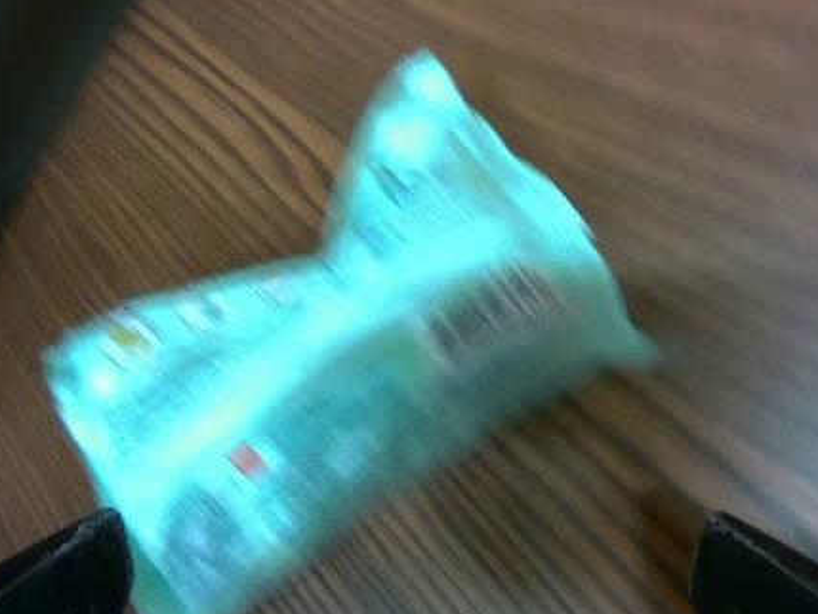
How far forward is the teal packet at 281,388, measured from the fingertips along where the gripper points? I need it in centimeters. I'd say 3.4 centimeters.
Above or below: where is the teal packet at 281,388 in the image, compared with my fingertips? In the image, the teal packet at 281,388 is above the fingertips.
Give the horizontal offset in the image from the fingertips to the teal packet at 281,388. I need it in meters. Maybe 0.025 meters left.
